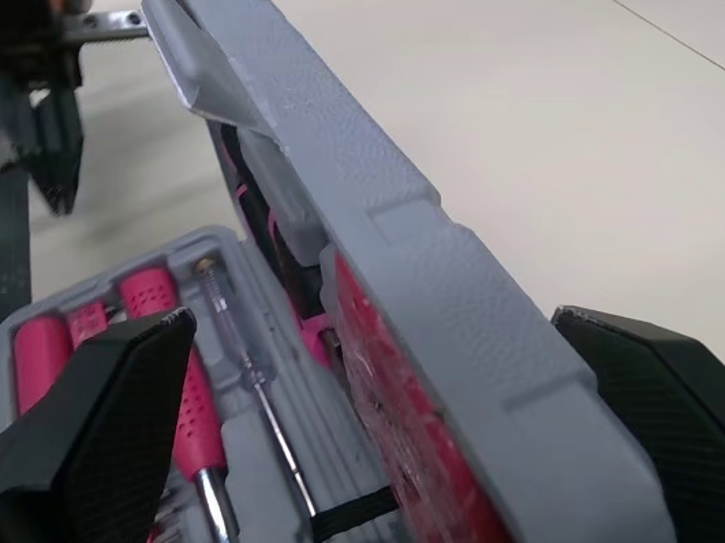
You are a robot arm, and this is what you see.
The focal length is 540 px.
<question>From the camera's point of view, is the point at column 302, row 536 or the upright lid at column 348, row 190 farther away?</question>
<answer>The farther one is the point at column 302, row 536.</answer>
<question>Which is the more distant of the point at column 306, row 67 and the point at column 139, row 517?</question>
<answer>The point at column 306, row 67.</answer>
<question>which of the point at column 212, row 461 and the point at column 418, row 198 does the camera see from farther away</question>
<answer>The point at column 212, row 461, I'd say.</answer>
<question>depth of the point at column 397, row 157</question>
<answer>8.8 centimetres or so.</answer>
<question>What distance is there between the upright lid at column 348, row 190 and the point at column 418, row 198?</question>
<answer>About 1.1 centimetres, straight-line.</answer>
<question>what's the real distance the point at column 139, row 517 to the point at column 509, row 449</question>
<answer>5.0 centimetres</answer>
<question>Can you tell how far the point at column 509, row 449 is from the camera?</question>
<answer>6.0 centimetres, roughly.</answer>
